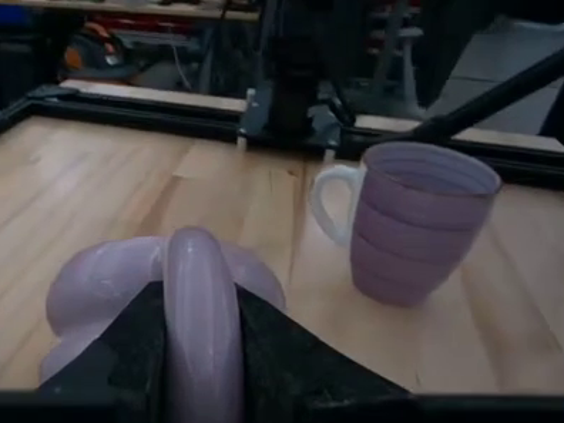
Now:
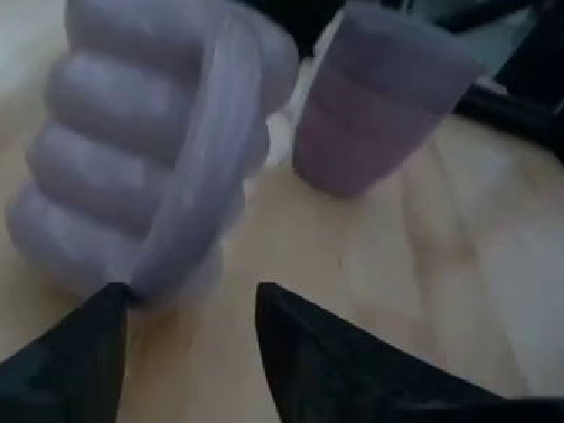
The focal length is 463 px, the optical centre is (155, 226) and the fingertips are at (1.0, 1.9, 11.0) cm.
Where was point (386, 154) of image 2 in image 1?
[434, 270]
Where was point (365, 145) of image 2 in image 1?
[413, 265]
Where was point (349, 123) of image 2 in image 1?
[394, 251]
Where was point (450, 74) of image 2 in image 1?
[474, 204]
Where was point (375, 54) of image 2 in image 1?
[401, 196]
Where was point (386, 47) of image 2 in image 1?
[409, 190]
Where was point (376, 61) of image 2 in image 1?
[404, 201]
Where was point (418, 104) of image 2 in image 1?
[451, 229]
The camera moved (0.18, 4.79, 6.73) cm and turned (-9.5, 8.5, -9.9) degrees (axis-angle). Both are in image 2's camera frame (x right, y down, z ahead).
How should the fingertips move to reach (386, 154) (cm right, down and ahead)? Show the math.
Match in image 1: (434, 270)
Lens distortion: small
Without the rotation = (434, 270) rotated by (9.5, -8.5, 9.9) degrees = (341, 231)
Parallax in y = 231 - 154 = 77 px
Pixels from centre = 231 - 226 = 5 px
Depth = (focal length * move down - pixels from centre * move ahead) / parallax = (463 * 4.79 - 5 * 6.73) / 77 = (2217.77 - 33.65) / 77 = 2184.12 / 77 = 28.4 cm
Right of the camera ≈ 14.3 cm
Down from the camera ≈ -4.5 cm
Offset = (right, down, depth) - fingertips = (14.3, -4.5, 28.4) - (1.0, 1.9, 11.0) = (13.3, -6.4, 17.4) cm
Between the fingers? no
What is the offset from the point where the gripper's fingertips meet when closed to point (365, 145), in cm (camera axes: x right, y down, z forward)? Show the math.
Match in image 1: (413, 265)
Lens distortion: small
Without the rotation = (413, 265) rotated by (9.5, -8.5, 9.9) degrees = (325, 223)
Parallax in y = 223 - 145 = 78 px
Pixels from centre = 223 - 226 = -3 px
Depth = (focal length * move down - pixels from centre * move ahead) / parallax = (463 * 4.79 - (-3) * 6.73) / 78 = (2217.77 - (-20.19)) / 78 = 2237.96 / 78 = 28.7 cm
Right of the camera = (x - centre x) * depth / focal length = (365 - 155) * 28.7 / 463 = 13.0 cm
Down from the camera = (y - centre y) * depth / focal length = (145 - 226) * 28.7 / 463 = -5.0 cm
Offset = (right, down, depth) - fingertips = (13.0, -5.0, 28.7) - (1.0, 1.9, 11.0) = (12.0, -6.9, 17.7) cm
Between the fingers? no
